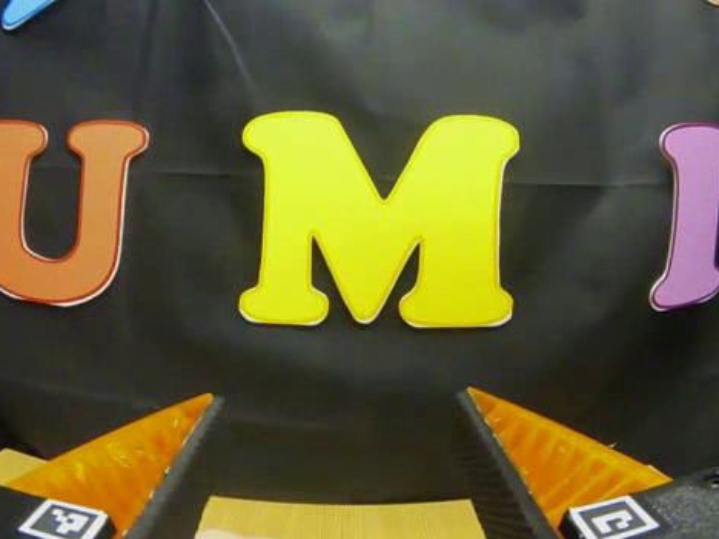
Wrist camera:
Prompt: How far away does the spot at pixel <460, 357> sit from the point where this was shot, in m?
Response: Depth: 0.588 m.

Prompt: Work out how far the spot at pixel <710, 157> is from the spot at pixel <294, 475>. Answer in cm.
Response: I'd say 78.0 cm.

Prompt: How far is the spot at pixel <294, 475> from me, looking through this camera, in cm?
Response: That's 61.2 cm.

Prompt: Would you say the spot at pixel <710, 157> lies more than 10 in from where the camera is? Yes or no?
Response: Yes

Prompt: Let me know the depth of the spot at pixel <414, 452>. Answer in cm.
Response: Looks like 60.7 cm.

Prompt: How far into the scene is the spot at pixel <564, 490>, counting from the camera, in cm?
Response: Roughly 8.9 cm.

